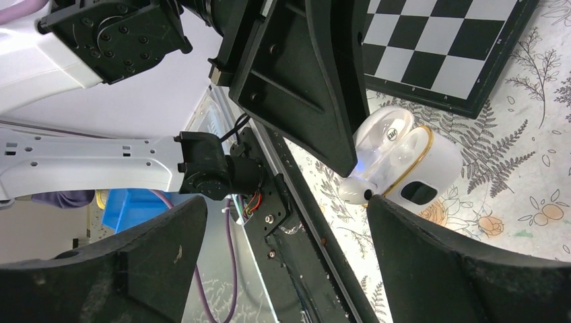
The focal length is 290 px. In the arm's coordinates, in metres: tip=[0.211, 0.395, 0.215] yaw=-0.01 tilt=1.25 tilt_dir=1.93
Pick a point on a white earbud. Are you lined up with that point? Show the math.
White earbud: pixel (357, 190)
Spot straight below the gripper: (441, 213)
Error right in the image ≈ 0.023 m (measured in the arm's xy plane; from this camera angle, the point appears left of the landing spot)
Error up in the image ≈ 0.005 m
Image right, in the arm's axes = (cos(yaw), sin(yaw)) = (cos(-0.01), sin(-0.01)) = (1.000, -0.010)
Image up, in the arm's axes = (-sin(yaw), cos(yaw)) = (0.010, 1.000)
Move = error right × image right + error up × image up = 0.023 × (1.000, -0.010) + 0.005 × (0.010, 1.000) = (0.023, 0.005) m
New position = tip + move = (0.211, 0.395) + (0.023, 0.005) = (0.234, 0.400) m
Length of the move = √(0.023² + 0.005²) = 0.024 m
Lined up (within 0.02 m)? 0.024 ≥ 0.02, so no
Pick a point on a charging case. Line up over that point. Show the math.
Charging case: pixel (407, 169)
Spot straight below the gripper: (441, 213)
Error right in the image ≈ 0.047 m (measured in the arm's xy plane; from this camera angle, the point appears left of the landing spot)
Error up in the image ≈ 0.013 m
Image right, in the arm's axes = (cos(yaw), sin(yaw)) = (cos(-0.01), sin(-0.01)) = (1.000, -0.010)
Image up, in the arm's axes = (-sin(yaw), cos(yaw)) = (0.010, 1.000)
Move = error right × image right + error up × image up = 0.047 × (1.000, -0.010) + 0.013 × (0.010, 1.000) = (0.047, 0.013) m
New position = tip + move = (0.211, 0.395) + (0.047, 0.013) = (0.258, 0.408) m
Length of the move = √(0.047² + 0.013²) = 0.049 m
Lined up before the move (within 0.02 m)? 0.049 ≥ 0.02, so no
